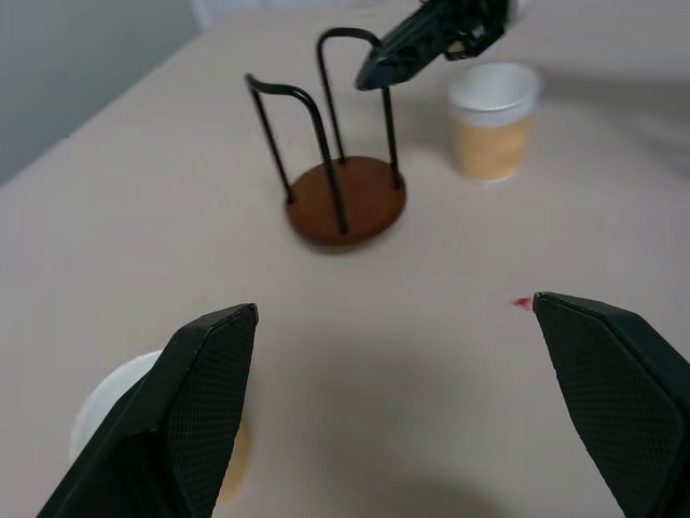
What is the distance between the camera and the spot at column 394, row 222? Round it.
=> Approximately 0.34 m.
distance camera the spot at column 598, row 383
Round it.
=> Approximately 0.08 m.
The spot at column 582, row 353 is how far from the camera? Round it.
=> Approximately 0.08 m.
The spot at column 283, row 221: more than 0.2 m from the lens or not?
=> Yes.
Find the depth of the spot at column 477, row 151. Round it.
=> Approximately 0.35 m.
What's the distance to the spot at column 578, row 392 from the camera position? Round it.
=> Approximately 0.09 m.
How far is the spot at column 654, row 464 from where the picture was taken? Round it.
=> Approximately 0.06 m.
